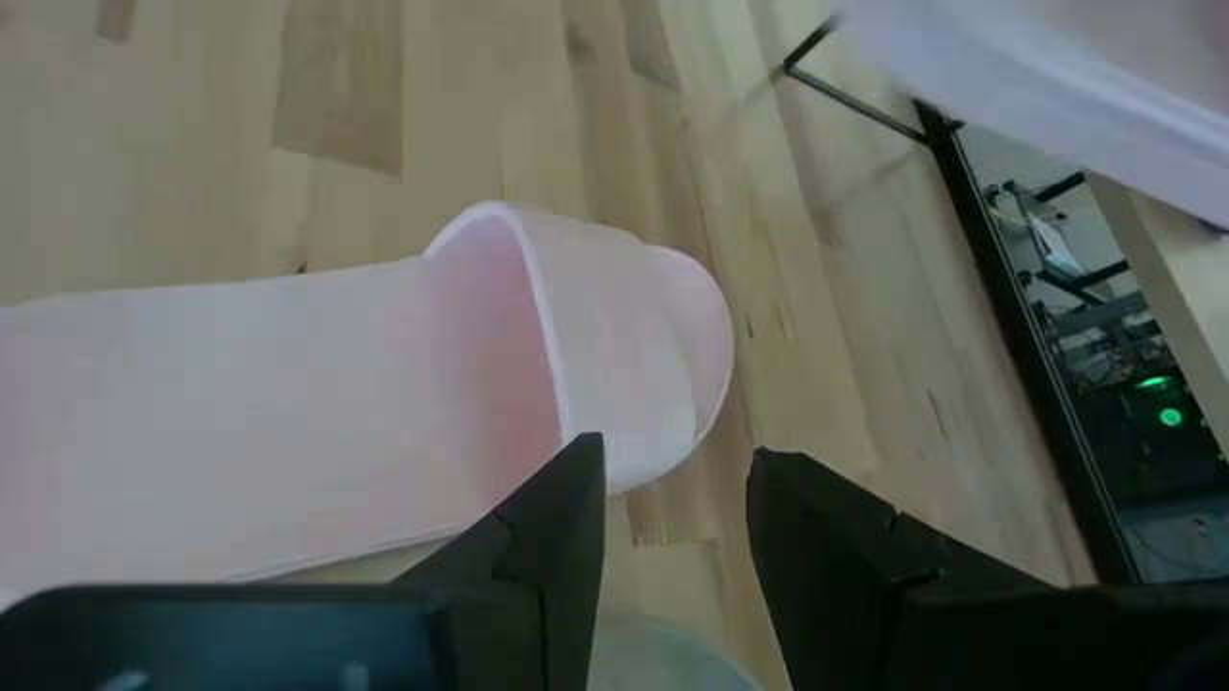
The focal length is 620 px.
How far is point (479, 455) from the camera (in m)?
0.19
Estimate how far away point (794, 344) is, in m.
0.35
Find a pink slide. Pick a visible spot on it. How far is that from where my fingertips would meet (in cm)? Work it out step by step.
Where the fingertips would meet: pixel (678, 456), depth ≈ 10.9 cm
Pink slide: pixel (262, 428), depth ≈ 16.1 cm
Ahead = object depth − fingertip depth = 16.1 − 10.9 = 5.2 cm
Right of the fingertips ≈ -10.3 cm
Down from the fingertips ≈ 0.2 cm
Distance = √(ahead² + right² + down²) = √(5.2² + (-10.3)² + 0.2²) = 11.5 cm
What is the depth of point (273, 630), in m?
0.04
